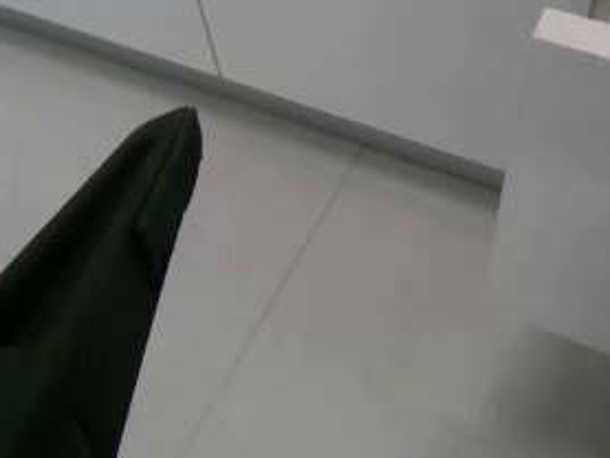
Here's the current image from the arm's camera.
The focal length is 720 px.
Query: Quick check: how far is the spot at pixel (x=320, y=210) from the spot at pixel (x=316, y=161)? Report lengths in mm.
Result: 62 millimeters
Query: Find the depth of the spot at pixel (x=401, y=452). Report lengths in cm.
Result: 62.7 centimeters
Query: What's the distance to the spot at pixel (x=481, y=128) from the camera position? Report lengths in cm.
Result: 63.7 centimeters
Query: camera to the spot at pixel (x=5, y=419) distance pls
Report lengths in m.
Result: 0.079 meters
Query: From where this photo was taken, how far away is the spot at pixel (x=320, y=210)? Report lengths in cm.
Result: 76.4 centimeters
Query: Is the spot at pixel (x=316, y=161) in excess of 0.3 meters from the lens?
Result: yes
